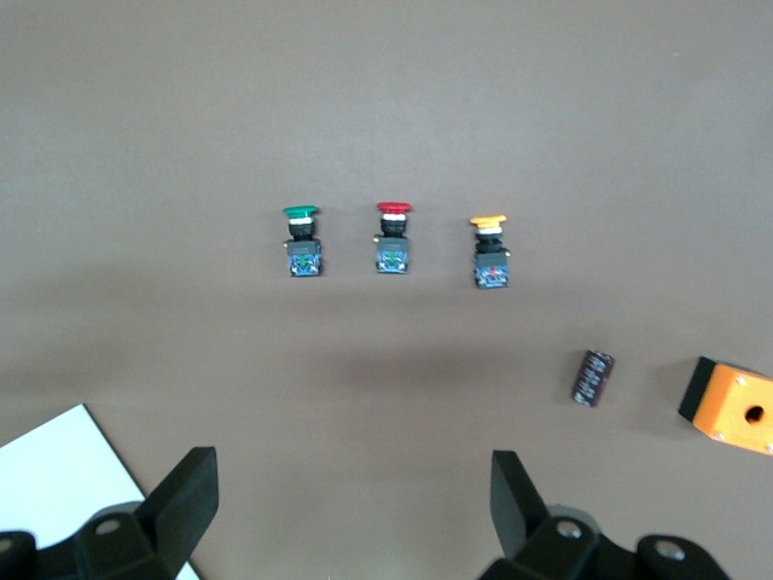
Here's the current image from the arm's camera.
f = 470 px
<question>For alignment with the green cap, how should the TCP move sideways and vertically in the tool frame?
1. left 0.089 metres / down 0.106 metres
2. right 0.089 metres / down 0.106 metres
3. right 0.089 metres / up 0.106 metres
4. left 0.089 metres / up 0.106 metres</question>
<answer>4. left 0.089 metres / up 0.106 metres</answer>
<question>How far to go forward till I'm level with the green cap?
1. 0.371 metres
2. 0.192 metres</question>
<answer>1. 0.371 metres</answer>
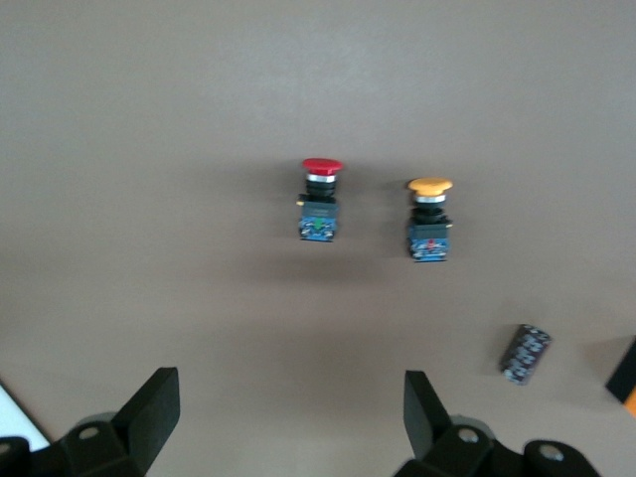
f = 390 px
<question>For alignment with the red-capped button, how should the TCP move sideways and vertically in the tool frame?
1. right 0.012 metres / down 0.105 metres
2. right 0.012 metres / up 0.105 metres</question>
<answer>2. right 0.012 metres / up 0.105 metres</answer>
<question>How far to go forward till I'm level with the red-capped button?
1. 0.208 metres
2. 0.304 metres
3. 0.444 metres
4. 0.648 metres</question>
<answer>1. 0.208 metres</answer>
